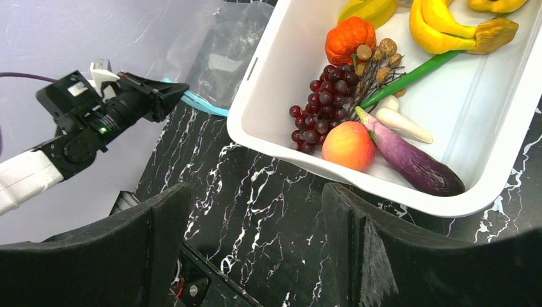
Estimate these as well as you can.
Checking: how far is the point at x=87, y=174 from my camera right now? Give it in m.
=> 0.677 meters or so.
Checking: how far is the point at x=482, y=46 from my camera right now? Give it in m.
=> 0.350 meters or so.
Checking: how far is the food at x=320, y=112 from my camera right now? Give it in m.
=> 0.446 meters or so.
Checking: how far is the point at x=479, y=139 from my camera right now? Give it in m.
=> 0.339 meters or so.
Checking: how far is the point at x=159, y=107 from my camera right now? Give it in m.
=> 0.524 meters or so.
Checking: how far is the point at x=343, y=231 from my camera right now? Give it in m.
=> 0.111 meters or so.
